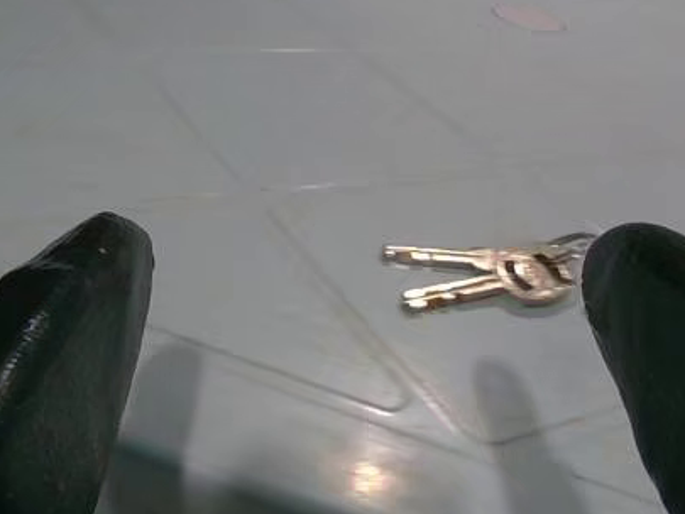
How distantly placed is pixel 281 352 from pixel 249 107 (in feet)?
0.41

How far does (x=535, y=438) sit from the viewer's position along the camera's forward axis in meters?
0.16

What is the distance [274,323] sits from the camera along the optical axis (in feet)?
0.56

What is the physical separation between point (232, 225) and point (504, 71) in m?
0.20

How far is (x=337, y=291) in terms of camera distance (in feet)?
0.60

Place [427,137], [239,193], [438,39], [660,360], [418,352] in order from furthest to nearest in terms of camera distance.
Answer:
[438,39]
[427,137]
[239,193]
[418,352]
[660,360]

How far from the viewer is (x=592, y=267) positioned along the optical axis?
0.344 feet

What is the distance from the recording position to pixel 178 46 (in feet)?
0.96

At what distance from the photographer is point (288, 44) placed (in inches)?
12.57

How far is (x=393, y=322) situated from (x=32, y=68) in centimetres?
17.2

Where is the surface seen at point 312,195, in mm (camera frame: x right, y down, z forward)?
(-10, -20, 219)

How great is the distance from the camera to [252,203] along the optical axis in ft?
0.69

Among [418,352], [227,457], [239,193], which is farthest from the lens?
[239,193]

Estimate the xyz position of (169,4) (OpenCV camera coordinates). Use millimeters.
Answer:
(-86, -126, 334)

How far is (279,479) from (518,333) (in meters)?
0.08

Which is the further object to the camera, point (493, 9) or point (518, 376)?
point (493, 9)

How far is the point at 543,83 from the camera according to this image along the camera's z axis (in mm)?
343

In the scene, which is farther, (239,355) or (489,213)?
(489,213)

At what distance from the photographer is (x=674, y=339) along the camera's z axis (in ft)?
0.27

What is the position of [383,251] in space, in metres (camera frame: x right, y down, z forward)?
(0.011, -0.002, 0.202)

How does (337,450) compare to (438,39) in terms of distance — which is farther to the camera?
(438,39)

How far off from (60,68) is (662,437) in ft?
0.80
